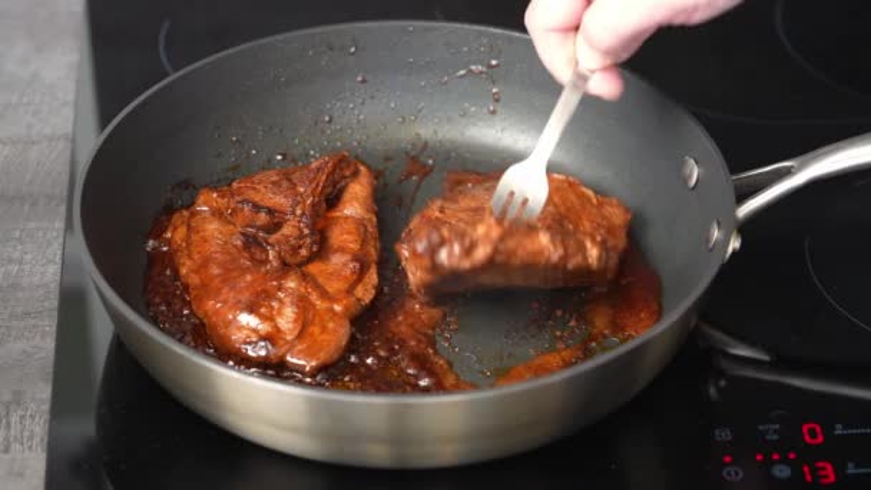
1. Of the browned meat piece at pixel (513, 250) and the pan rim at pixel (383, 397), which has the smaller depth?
pan rim
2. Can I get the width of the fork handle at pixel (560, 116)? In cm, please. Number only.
0.9
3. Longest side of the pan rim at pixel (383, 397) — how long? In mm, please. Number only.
241
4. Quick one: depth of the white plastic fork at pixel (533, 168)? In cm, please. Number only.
65.2
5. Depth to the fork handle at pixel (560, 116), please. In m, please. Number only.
0.634
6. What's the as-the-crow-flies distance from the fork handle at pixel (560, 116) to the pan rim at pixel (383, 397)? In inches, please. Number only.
7.0
